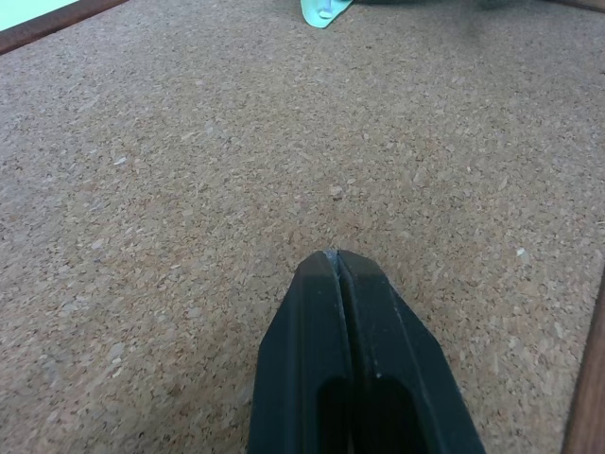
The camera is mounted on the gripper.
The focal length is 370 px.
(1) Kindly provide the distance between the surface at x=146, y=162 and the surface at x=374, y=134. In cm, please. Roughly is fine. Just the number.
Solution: 8
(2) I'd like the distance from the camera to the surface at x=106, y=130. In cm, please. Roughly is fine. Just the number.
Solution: 14
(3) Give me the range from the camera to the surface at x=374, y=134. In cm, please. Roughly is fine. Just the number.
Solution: 14
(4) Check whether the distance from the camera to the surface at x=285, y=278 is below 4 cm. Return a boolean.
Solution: False
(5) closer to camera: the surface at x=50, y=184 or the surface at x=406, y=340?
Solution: surface at x=406, y=340
